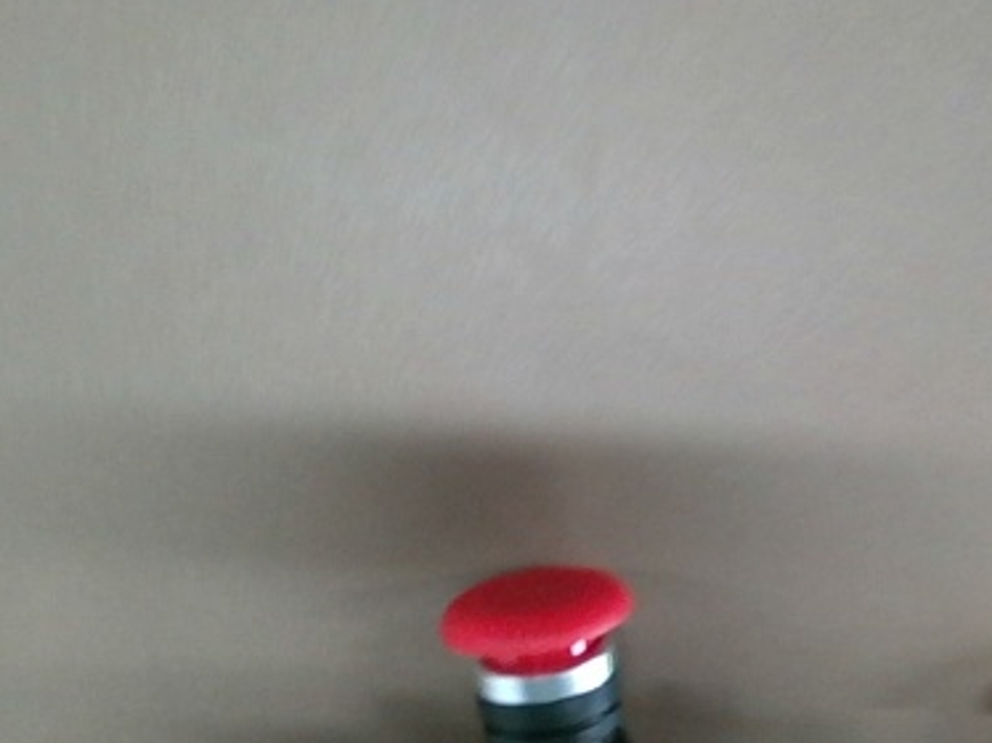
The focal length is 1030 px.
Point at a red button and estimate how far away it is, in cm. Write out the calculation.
Pixel: (531, 622)
Edges: (441, 620), (624, 620)
Size in pixels = 624 - 441 = 183 px
Actual size ≈ 3.7 cm
Depth = focal length × actual size / size in pixels = 1030 × 3.7 / 183 = 20.8 cm
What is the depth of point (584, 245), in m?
0.221
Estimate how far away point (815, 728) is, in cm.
23.8
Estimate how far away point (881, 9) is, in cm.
22.1
